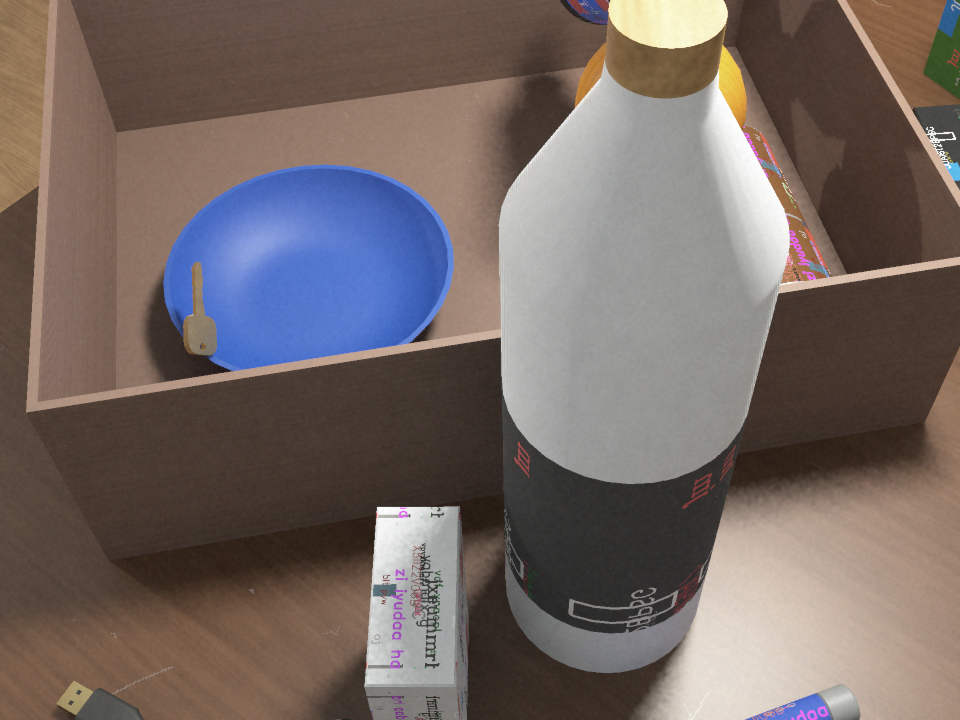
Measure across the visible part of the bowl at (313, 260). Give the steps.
True span ≈ 14.9 cm
Edge pixels: (164, 284), (449, 240)
Apparent span = √((449 − 164)² + (284 − 240)²) = 288 px
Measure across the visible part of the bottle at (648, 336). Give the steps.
True span ≈ 8.3 cm
Edge pixels: (501, 336), (766, 336)
Apparent span = 766 − 501 = 265 px
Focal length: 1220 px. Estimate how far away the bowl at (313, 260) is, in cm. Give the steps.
Depth = focal length × true span / apparent span = 1220 × 14.9 / 288 = 63.1 cm
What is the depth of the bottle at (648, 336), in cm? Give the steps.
Depth = focal length × true span / apparent span = 1220 × 8.3 / 265 = 38.2 cm
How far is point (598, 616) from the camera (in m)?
0.487
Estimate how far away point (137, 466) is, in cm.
51.6
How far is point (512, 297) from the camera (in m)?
0.372
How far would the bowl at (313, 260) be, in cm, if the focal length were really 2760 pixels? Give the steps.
Depth = focal length × true span / apparent span = 2760 × 14.9 / 288 = 142.8 cm
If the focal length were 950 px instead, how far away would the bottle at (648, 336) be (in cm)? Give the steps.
Depth = focal length × true span / apparent span = 950 × 8.3 / 265 = 29.8 cm
